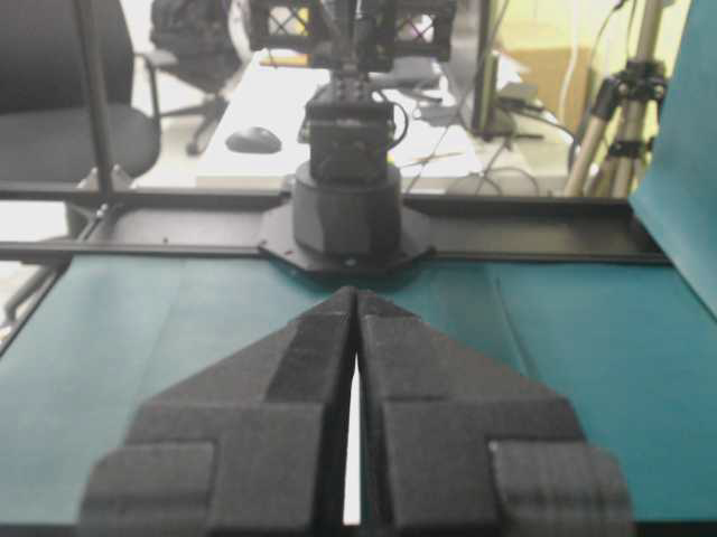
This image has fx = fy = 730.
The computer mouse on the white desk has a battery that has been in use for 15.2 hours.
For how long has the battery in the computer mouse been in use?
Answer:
The battery has been in use for 15.2 hours.
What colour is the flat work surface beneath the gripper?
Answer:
Teal
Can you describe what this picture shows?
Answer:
A dark gripper points over a teal work surface with a black metal frame, a robot-like stand mounted at the far side, and a white desk with a computer mouse and an office chair behind it.
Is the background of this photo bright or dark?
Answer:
The background is bright.
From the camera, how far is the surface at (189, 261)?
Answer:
68.2 centimetres.
